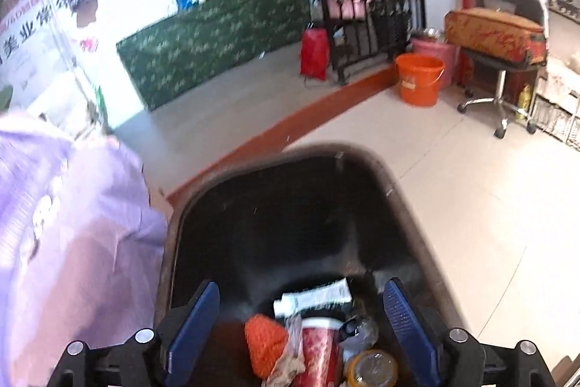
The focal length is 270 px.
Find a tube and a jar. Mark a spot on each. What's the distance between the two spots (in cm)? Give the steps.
Tube: pixel (315, 296), depth ≈ 43.2 cm
Jar: pixel (373, 372), depth ≈ 25.2 cm
Gap across the image ≈ 7.0 cm
Depth gap = 43.2 − 25.2 = 18.0 cm
Total distance = √(gap across the image² + depth gap²) = √(7.0² + 18.0²) = 19.3 cm
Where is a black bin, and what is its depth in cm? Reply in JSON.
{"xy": [259, 203], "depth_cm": 30.2}
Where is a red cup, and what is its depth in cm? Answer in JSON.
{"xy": [317, 367], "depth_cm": 31.0}
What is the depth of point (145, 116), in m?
1.922
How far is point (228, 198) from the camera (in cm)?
28.5
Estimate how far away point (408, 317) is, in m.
0.087
